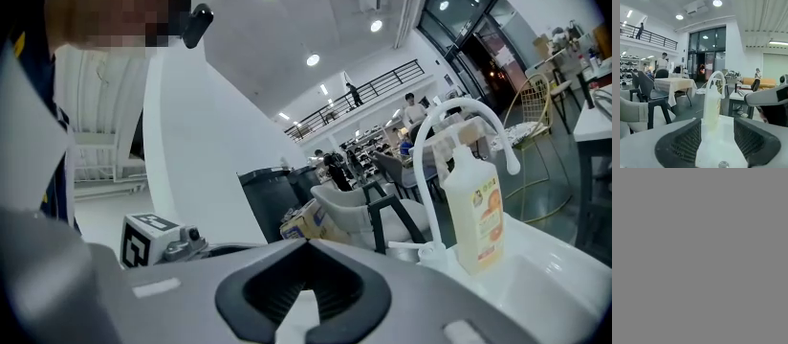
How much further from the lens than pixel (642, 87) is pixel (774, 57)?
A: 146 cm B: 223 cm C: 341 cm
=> B
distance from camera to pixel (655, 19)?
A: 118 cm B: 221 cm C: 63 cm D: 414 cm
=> D
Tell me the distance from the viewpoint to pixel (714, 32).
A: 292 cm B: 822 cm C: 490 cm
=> C
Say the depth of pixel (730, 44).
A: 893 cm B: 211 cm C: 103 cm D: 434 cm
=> D
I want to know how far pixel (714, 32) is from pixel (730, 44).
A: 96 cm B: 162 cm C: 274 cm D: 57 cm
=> B
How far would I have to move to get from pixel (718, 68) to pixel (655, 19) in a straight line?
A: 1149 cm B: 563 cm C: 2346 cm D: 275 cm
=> B
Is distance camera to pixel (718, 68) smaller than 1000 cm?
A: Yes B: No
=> A
